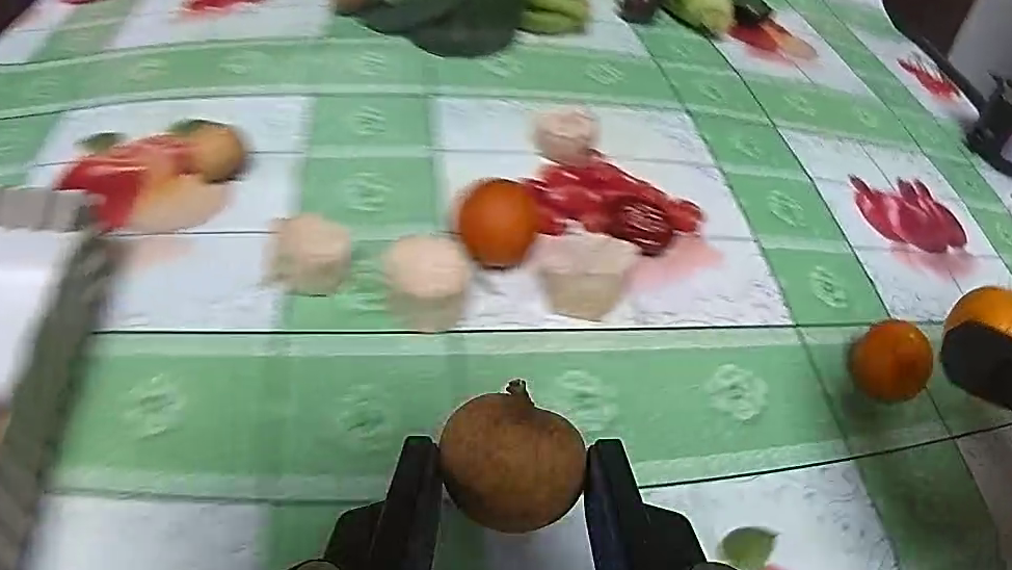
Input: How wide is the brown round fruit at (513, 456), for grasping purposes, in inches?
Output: 1.1 inches
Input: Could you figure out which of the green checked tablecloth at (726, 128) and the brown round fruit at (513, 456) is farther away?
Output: the green checked tablecloth
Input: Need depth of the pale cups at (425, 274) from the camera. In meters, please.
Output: 0.202 meters
